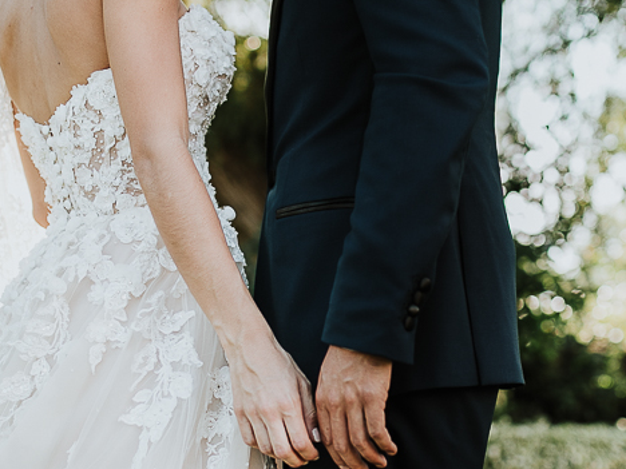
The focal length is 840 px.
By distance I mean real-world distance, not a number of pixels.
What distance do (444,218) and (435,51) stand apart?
25 centimetres

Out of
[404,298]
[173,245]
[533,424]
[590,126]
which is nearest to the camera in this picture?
[404,298]

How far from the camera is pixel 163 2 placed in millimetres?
1576

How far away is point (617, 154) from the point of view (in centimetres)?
618

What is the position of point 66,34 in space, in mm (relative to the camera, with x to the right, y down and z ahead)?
(-510, -415, 1736)

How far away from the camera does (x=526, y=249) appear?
5.39 meters

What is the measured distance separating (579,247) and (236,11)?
304cm

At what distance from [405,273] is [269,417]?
13.4 inches

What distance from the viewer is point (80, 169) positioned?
1.84 meters

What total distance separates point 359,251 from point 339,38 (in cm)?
40

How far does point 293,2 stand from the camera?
4.86 feet

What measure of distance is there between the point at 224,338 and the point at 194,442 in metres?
0.24

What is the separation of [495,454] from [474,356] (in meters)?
5.81

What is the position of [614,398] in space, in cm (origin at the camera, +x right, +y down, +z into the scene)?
(278, 151, 783)

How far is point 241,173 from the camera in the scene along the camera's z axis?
6547mm

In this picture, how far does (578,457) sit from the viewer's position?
22.2ft

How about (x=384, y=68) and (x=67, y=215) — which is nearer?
(x=384, y=68)

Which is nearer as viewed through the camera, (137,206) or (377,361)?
(377,361)

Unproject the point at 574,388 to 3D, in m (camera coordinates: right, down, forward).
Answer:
(2.41, 1.42, 7.84)

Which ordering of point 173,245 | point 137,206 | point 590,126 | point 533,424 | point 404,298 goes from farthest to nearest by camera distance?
point 533,424 > point 590,126 > point 137,206 > point 173,245 > point 404,298

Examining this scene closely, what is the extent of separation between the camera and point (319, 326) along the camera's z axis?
1388 mm

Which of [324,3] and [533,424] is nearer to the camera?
[324,3]

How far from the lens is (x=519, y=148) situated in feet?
18.2
